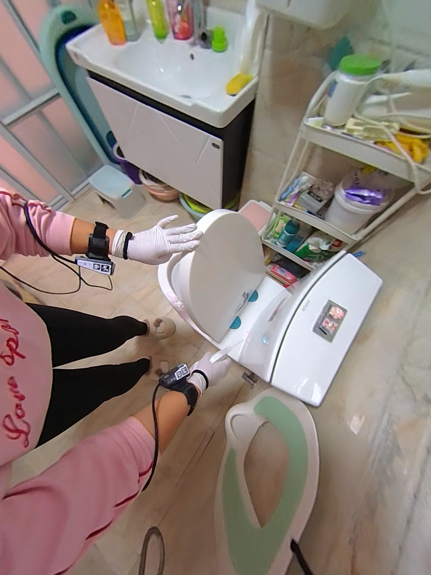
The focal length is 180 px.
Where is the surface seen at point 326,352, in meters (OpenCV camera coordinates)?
(0.230, 0.135, 0.374)

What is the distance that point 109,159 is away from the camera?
1.389 m

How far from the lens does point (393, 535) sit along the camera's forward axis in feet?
0.591

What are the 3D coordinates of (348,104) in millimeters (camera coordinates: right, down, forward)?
(364, -501, 494)

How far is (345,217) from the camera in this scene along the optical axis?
66.8cm

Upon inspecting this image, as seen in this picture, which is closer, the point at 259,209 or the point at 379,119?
the point at 379,119

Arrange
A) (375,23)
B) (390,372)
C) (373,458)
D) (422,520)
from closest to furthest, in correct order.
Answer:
(422,520), (373,458), (390,372), (375,23)

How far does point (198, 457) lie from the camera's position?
3.032ft

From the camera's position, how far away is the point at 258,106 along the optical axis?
72.6cm

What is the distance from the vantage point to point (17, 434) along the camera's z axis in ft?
0.685

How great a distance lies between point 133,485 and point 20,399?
0.190 m

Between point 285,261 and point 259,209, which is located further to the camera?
point 285,261

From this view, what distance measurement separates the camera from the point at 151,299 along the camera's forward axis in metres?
1.227

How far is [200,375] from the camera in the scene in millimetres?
461

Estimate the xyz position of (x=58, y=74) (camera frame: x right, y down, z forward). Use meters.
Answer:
(-0.857, -1.162, 0.987)

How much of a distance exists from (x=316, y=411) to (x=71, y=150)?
192.4cm

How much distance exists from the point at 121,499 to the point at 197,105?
39.28 inches

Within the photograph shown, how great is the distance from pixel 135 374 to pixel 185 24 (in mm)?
1599

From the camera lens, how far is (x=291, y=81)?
0.620 metres

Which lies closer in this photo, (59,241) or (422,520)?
(422,520)

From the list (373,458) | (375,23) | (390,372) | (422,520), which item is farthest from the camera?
(375,23)

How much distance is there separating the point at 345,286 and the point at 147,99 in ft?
3.290

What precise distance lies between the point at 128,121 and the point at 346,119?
3.212 ft
